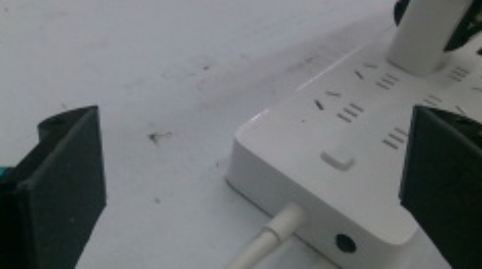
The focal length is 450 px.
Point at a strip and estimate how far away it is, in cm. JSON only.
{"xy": [352, 139], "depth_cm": 20.9}
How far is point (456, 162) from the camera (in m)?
0.087
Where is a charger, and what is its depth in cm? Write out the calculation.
Position in the image: (429, 25)
Edges: (408, 4), (453, 29)
Size in the image = √((453 - 408)² + (29 - 4)²) = 51 px
True size ≈ 2.7 cm
Depth = focal length × true size / size in the image = 450 × 2.7 / 51 = 23.8 cm
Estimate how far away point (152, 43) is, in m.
0.313
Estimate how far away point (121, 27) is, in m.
0.327
